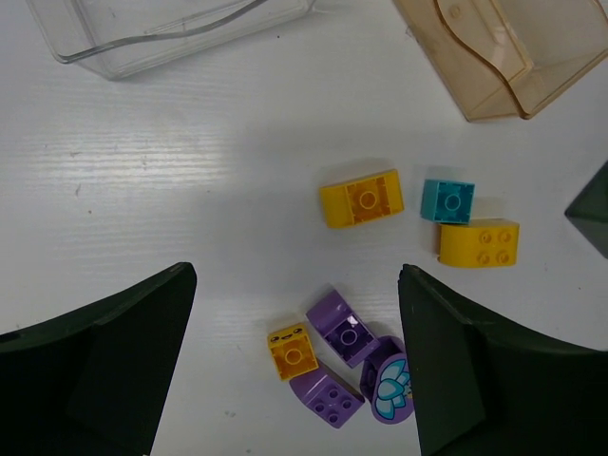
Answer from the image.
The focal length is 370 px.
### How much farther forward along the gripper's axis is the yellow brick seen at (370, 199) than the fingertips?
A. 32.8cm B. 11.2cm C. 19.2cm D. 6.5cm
B

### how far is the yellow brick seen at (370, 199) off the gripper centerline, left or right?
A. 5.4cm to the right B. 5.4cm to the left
A

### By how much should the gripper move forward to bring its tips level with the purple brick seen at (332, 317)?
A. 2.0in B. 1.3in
A

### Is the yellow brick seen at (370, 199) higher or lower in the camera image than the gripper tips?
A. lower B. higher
B

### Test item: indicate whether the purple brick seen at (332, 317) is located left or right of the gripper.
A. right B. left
A

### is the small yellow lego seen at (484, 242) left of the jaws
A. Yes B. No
B

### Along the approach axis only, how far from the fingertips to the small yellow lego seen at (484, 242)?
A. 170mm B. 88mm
B

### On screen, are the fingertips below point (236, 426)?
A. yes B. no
B

